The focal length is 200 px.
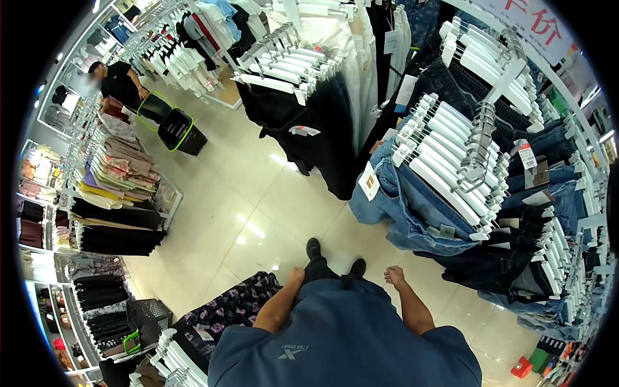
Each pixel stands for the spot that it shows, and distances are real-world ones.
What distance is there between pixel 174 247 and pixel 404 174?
2288mm

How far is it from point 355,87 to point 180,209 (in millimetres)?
2191

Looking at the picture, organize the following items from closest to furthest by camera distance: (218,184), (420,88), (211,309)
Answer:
(420,88) < (211,309) < (218,184)

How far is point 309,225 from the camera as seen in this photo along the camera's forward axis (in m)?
1.594

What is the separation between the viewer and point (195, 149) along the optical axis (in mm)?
1924

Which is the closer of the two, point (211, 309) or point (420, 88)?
point (420, 88)

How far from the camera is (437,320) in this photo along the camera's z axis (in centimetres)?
138.1

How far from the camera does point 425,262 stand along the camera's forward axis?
4.467ft

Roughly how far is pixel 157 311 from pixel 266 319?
209.1 centimetres

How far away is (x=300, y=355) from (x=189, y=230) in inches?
82.81

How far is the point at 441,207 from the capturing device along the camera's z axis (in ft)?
1.291

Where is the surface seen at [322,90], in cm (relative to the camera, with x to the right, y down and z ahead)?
(0.8, -31.1, 46.0)

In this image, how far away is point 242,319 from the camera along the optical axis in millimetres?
724

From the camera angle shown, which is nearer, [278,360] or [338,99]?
[278,360]

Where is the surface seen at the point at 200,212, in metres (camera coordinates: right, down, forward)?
(-1.243, 0.049, 1.805)

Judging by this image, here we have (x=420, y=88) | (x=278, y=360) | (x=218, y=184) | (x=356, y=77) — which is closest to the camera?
(x=278, y=360)

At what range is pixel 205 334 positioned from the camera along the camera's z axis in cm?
47.1

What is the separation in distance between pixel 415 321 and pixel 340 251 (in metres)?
1.070

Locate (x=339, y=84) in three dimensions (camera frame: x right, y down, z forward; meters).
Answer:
(0.058, -0.358, 0.495)

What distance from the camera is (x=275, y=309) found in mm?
467

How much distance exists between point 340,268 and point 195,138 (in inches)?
84.29

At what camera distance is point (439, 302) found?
4.454ft

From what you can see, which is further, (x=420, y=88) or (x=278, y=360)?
(x=420, y=88)
